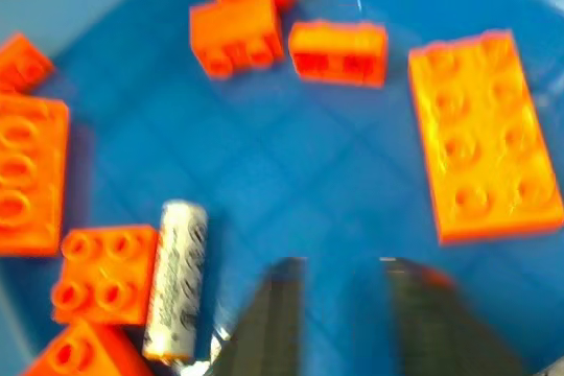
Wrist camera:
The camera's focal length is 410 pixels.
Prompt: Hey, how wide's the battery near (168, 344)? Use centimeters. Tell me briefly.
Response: The real width of the battery near (168, 344) is roughly 1.5 cm.

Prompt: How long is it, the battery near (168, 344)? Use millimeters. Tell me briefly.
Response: In the real world, the longest dimension of the battery near (168, 344) is about 51 mm.

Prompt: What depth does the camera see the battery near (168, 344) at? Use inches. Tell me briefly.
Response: The distance between the lens and the battery near (168, 344) is 4.8 in.

